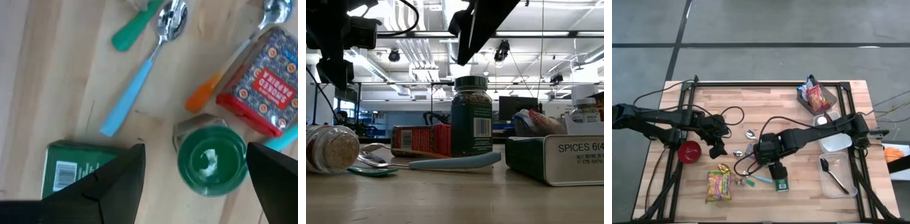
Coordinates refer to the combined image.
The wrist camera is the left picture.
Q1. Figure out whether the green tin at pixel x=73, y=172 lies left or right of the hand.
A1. left

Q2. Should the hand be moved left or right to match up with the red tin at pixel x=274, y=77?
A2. right

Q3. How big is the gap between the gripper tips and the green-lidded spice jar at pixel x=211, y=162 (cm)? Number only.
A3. 2.7

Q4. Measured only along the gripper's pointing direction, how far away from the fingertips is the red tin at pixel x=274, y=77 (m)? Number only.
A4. 0.100

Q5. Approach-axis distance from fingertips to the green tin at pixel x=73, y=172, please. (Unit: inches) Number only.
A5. 3.2

